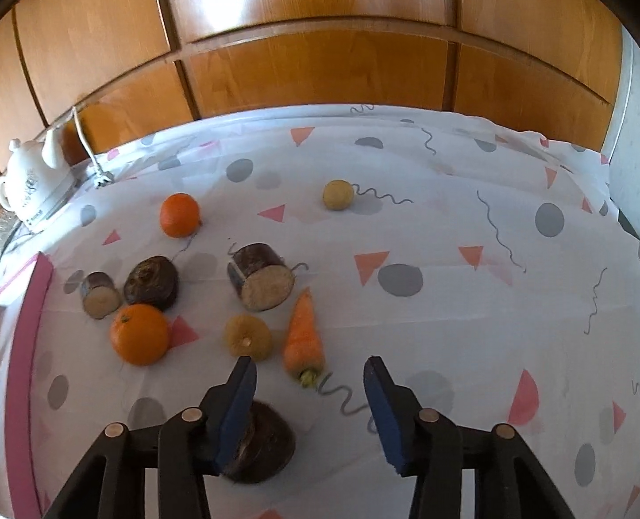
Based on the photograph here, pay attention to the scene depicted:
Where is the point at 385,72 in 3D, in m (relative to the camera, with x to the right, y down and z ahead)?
(0.093, -0.266, 0.309)

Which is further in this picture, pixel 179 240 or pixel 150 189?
pixel 150 189

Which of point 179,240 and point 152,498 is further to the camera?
point 179,240

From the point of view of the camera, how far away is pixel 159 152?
0.352 m

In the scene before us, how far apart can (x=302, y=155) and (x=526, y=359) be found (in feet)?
0.879

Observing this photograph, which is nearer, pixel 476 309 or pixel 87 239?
pixel 476 309

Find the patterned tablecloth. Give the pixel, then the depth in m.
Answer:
[448,291], 0.168 m

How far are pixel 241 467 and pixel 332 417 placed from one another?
54mm

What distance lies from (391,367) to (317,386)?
1.68 inches

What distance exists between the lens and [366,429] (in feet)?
0.380

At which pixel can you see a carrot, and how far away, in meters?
(303, 337), 0.137 meters

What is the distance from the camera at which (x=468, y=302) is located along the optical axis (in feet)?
0.527

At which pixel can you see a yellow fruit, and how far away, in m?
[248,336], 0.134 m

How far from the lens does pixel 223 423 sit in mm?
65

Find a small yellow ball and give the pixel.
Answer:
(337,195)

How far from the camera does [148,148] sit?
362mm

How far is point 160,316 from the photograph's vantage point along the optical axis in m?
0.145

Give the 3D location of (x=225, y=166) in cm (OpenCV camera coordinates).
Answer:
(-10.3, -10.6, 27.6)

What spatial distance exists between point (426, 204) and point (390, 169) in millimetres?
49

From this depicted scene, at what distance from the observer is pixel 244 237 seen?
215 millimetres

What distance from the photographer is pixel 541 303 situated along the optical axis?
153 millimetres
